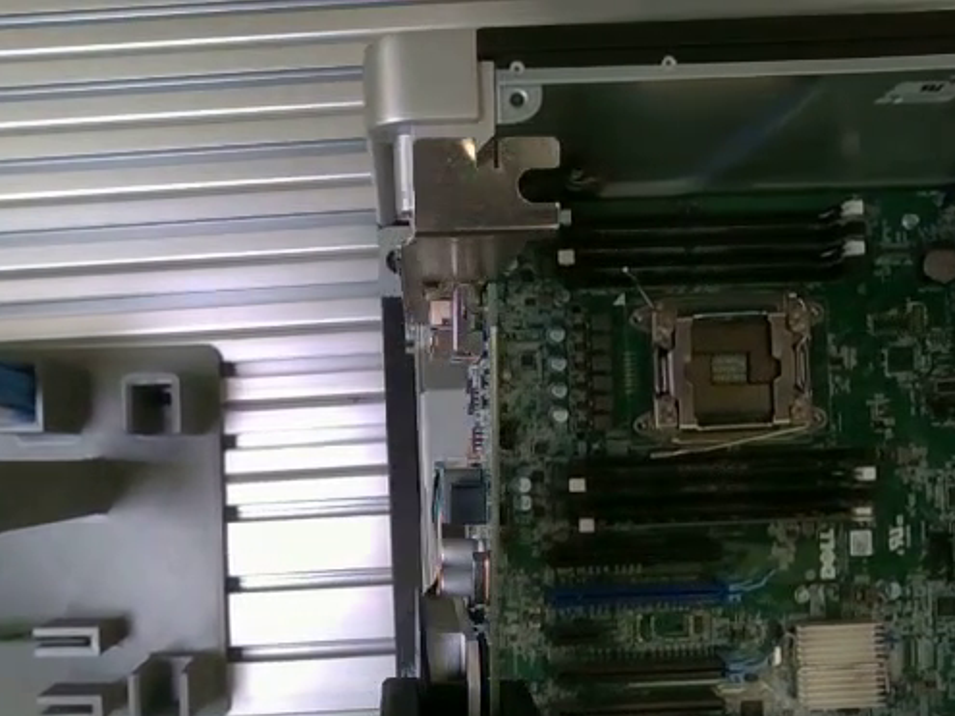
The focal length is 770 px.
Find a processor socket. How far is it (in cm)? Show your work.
Pixel: (734, 373)
Endpoints: (654, 370), (809, 364)
Size in the image = √((809 − 654)² + (370 − 364)²) = 155 px
Actual size ≈ 8.1 cm
Distance = focal length × actual size ÷ size in the image = 770 × 8.1 ÷ 155 = 40.2 cm
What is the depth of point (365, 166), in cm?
41.5
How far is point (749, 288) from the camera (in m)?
0.395
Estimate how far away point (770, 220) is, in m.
0.392
